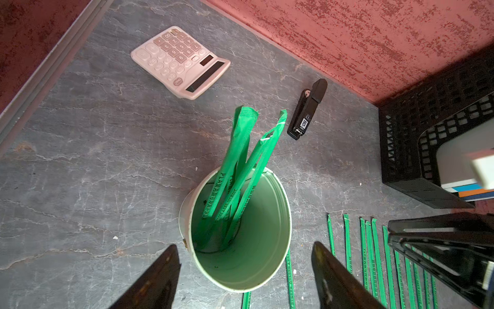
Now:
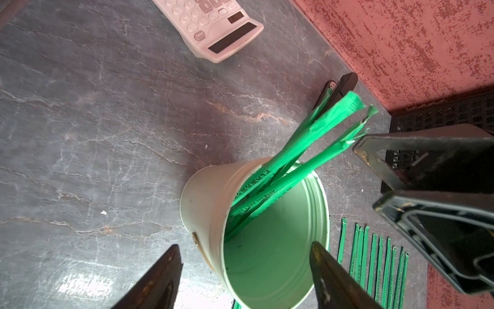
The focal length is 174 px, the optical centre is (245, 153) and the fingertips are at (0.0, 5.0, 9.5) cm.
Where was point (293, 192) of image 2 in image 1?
[264, 191]
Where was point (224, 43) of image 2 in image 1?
[198, 82]
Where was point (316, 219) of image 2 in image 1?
[283, 211]
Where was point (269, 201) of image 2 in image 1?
[243, 201]
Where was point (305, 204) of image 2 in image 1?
[274, 199]
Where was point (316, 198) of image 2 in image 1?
[279, 192]
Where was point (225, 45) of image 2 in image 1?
[199, 83]
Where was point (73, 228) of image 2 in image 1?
[92, 254]
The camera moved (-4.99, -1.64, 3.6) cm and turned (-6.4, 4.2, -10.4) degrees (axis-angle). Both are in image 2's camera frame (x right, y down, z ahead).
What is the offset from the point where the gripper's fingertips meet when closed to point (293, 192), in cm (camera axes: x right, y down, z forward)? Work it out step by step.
Match in image 1: (264, 191)
Lens distortion: small
With the camera's turn undone = (264, 191) rotated by (6.4, -4.2, 10.4) degrees = (246, 173)
Disparity in x = 246 - 293 = -47 px
Pixels from centre = 246 - 245 = 1 px
Depth = (focal length × move right - pixels from centre × move ahead) / disparity = (174 × (-4.99) - 1 × 3.6) / (-47) = (-868.26 - 3.6) / (-47) = -871.86 / (-47) = 18.6 cm
Right of the camera ≈ 5.2 cm
Down from the camera ≈ 4.0 cm
Offset = (right, down, depth) - fingertips = (5.2, 4.0, 18.6) - (0.0, 5.0, 9.5) = (5.2, -1.0, 9.1) cm
Between the fingers? no
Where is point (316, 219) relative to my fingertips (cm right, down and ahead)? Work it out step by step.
Match in image 1: (283, 211)
Lens distortion: small
With the camera's turn undone = (283, 211) rotated by (6.4, -4.2, 10.4) degrees = (260, 194)
Disparity in x = 260 - 316 = -56 px
Pixels from centre = 260 - 245 = 15 px
Depth = (focal length × move right - pixels from centre × move ahead) / disparity = (174 × (-4.99) - 15 × 3.6) / (-56) = (-868.26 - 54) / (-56) = -922.26 / (-56) = 16.5 cm
Right of the camera ≈ 6.8 cm
Down from the camera ≈ 5.9 cm
Offset = (right, down, depth) - fingertips = (6.8, 5.9, 16.5) - (0.0, 5.0, 9.5) = (6.8, 0.9, 7.0) cm
Between the fingers? no
